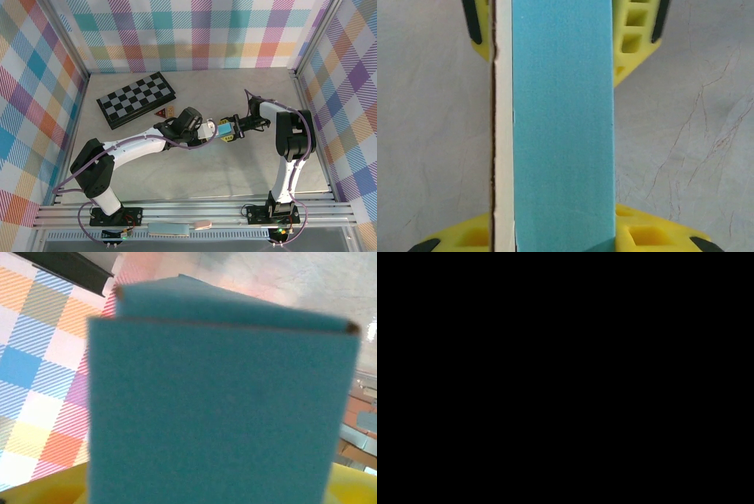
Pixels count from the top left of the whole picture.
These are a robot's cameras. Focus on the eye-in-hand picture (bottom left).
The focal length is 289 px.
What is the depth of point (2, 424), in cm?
73.4
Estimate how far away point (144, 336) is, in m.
0.04
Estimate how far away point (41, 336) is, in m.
0.73
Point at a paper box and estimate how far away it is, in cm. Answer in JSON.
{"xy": [218, 422], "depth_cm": 4.8}
